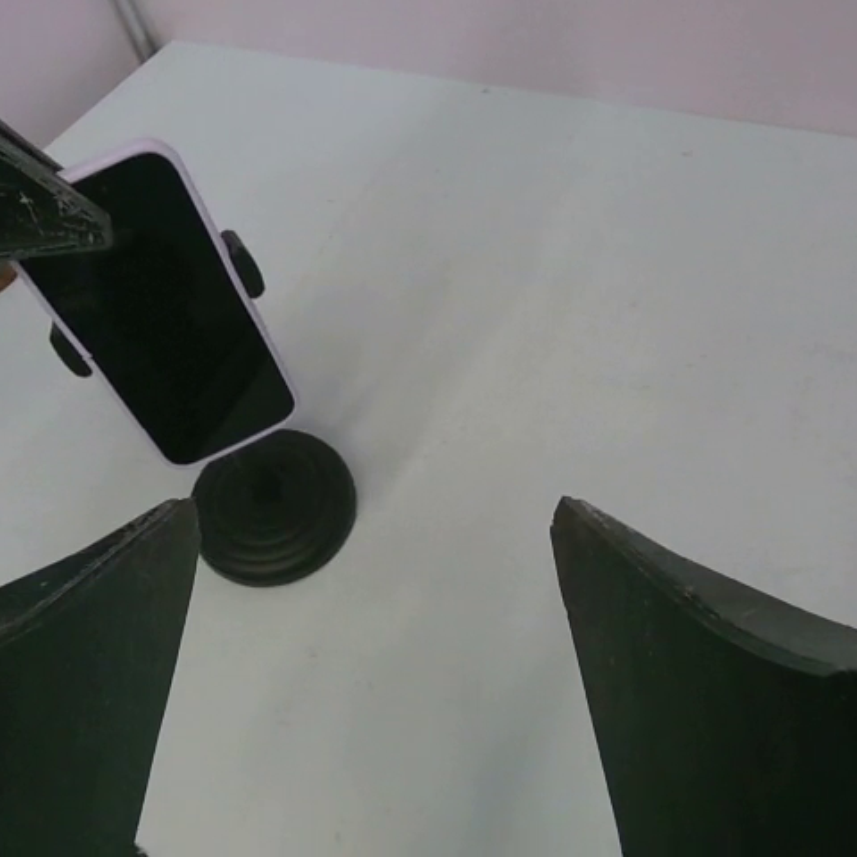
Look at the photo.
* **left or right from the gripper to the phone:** left
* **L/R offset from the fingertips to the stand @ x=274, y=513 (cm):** 6.7 left
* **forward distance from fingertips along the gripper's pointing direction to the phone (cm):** 14.4
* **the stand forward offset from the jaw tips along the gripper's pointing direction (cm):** 16.5
